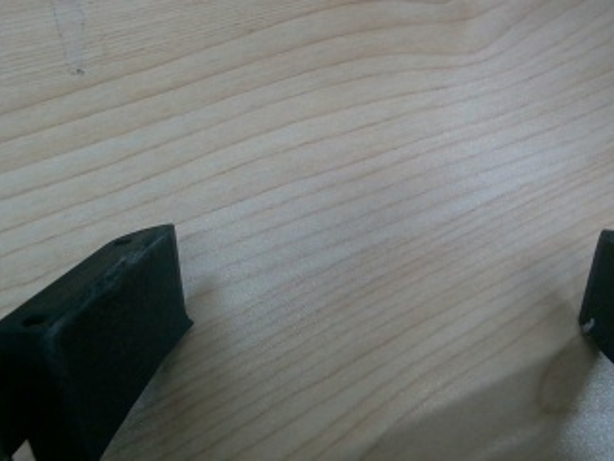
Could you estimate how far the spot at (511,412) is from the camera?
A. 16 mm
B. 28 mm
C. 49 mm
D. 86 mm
D.
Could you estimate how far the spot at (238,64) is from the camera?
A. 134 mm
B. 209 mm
A.
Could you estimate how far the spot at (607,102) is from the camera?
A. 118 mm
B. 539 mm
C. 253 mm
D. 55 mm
A.
